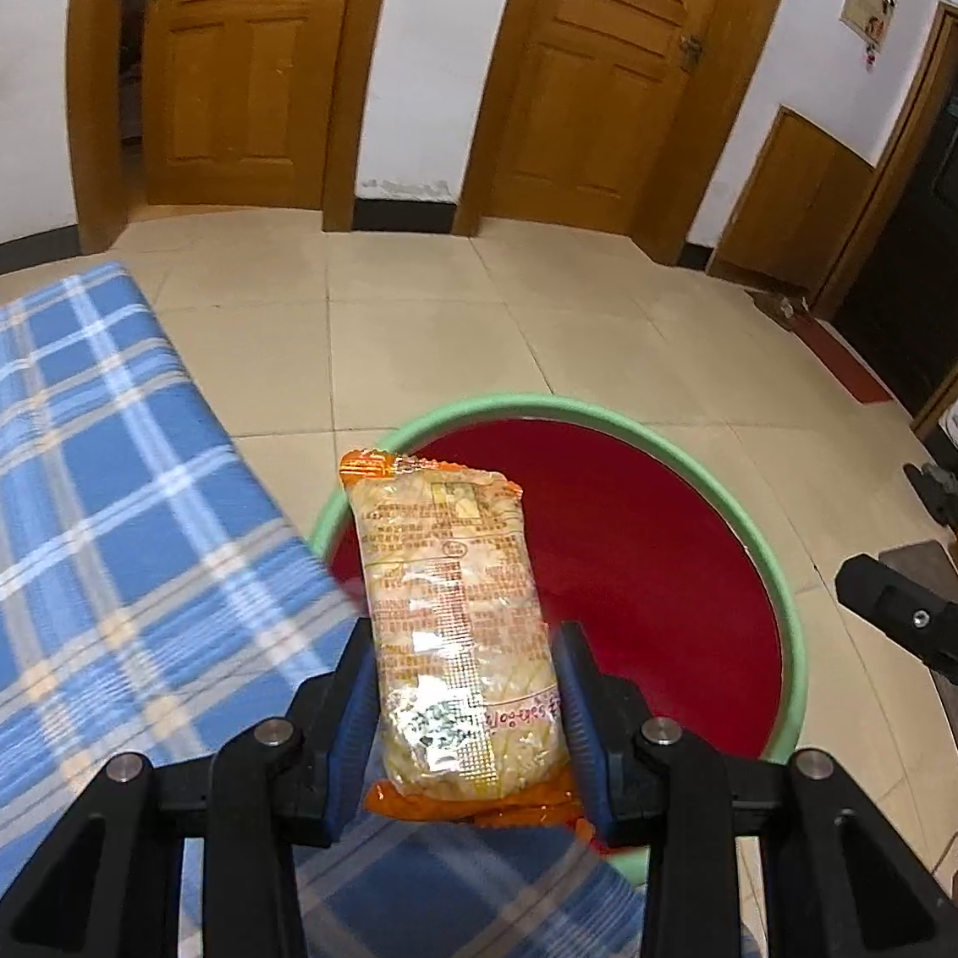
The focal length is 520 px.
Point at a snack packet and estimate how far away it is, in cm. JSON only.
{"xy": [475, 747], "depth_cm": 9.5}
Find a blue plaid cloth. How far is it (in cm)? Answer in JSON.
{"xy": [52, 572], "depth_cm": 14.9}
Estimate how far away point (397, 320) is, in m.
1.27
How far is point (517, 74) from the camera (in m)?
1.27
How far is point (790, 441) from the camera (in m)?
1.32
